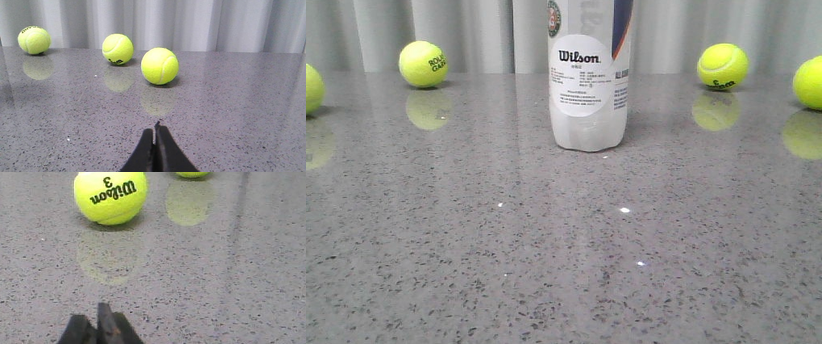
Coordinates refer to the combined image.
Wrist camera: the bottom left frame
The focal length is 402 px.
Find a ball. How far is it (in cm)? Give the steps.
Position in the image: (110, 188)
Edge pixels: (73, 187), (147, 187)
Size in the image = 147 - 73 = 74 px
Physical size: about 7.0 cm
Distance from the camera = focal length * physical size / size in the image = 402 * 7.0 / 74 = 38.0 cm
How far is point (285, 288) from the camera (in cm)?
28.5
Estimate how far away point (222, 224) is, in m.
0.39
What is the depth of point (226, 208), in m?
0.43
